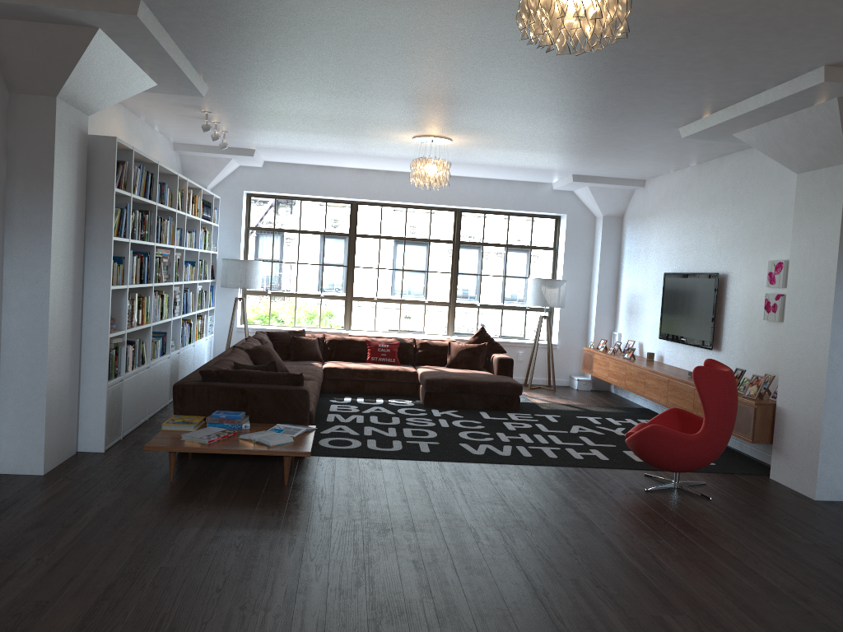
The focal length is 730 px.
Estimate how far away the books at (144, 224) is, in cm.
665.7
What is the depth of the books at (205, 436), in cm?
519.2
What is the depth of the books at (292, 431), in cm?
558.2
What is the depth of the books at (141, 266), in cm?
670.5
